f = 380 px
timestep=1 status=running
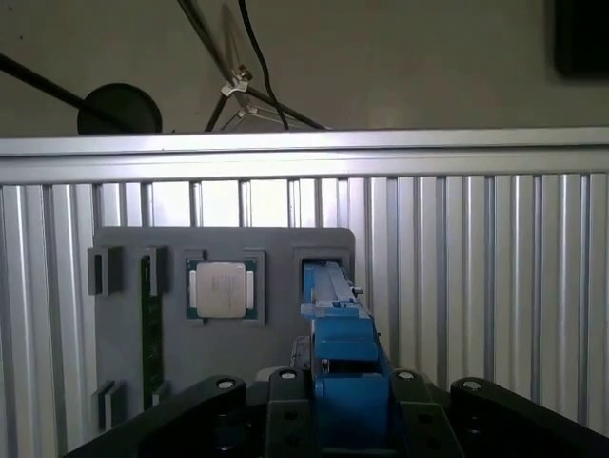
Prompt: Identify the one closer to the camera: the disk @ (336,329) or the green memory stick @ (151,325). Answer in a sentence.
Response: Of the disk @ (336,329) and the green memory stick @ (151,325), the lower depth value goes to the disk.

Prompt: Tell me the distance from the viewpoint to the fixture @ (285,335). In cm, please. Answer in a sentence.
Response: From the viewpoint of this photo, the fixture @ (285,335) is 29.1 cm away.

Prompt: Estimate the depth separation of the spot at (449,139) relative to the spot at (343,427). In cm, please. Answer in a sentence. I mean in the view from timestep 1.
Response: Seen from the camera, the spot at (449,139) lies further off than the spot at (343,427) by about 19.6 cm.

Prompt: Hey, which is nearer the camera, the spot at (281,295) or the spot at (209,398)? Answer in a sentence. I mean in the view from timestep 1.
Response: From the camera's viewpoint, the closer of the spot at (281,295) and the spot at (209,398) is the spot at (209,398).

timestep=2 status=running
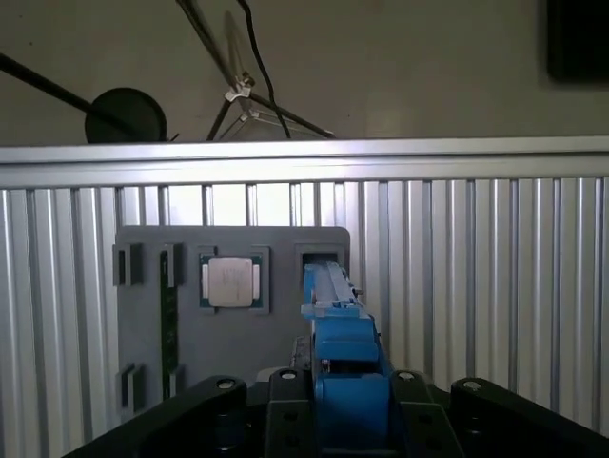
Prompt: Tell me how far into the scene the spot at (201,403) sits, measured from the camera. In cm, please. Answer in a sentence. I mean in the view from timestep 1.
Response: The range from the camera to the spot at (201,403) is 9.8 cm.

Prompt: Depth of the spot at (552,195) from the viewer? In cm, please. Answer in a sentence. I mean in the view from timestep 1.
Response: The distance between the lens and the spot at (552,195) is 31.0 cm.

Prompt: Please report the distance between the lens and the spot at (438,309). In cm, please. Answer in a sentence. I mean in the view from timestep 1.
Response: The spot at (438,309) appears at a camera distance of 30.6 cm.

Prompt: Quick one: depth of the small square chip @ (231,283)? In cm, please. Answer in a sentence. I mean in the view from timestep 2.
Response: The small square chip @ (231,283) has a depth from the camera of 31.9 cm.

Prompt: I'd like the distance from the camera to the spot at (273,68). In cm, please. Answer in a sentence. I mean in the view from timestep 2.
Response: The spot at (273,68) sits 112.4 cm from the camera.

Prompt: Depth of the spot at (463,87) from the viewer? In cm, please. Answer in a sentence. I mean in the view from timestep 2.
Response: The distance between the camera and the spot at (463,87) comes out to 113.8 cm.

